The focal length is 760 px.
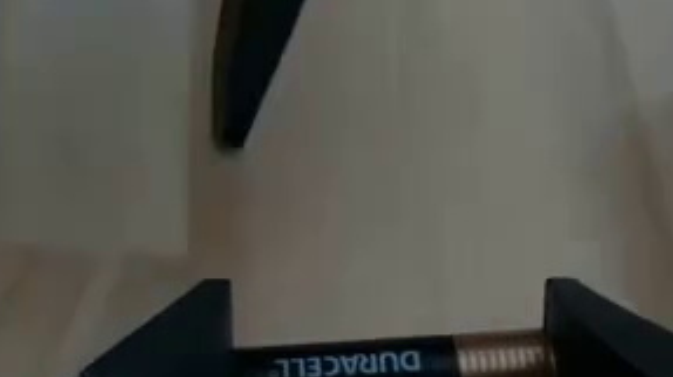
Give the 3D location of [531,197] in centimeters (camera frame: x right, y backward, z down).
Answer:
(5.3, -21.0, 0.3)

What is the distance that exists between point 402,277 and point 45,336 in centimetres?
8.2

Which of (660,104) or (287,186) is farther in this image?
(660,104)

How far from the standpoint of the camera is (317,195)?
189mm

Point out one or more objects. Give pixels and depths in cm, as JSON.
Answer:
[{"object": "single battery", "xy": [376, 368], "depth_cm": 10.3}]

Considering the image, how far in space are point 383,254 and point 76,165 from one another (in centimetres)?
7.5

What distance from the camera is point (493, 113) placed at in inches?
8.66

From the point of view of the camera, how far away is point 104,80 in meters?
0.184

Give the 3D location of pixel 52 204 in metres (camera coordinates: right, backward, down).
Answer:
(-0.063, -0.166, 0.004)

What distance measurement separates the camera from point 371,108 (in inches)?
8.12

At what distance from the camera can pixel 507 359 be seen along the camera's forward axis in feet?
0.339

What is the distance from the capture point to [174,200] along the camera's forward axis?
0.176 metres

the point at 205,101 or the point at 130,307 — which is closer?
the point at 130,307

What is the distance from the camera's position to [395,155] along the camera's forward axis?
202 mm

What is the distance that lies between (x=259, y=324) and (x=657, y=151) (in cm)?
13.8

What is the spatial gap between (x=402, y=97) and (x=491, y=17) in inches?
1.90

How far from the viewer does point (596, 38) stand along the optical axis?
24.9 centimetres
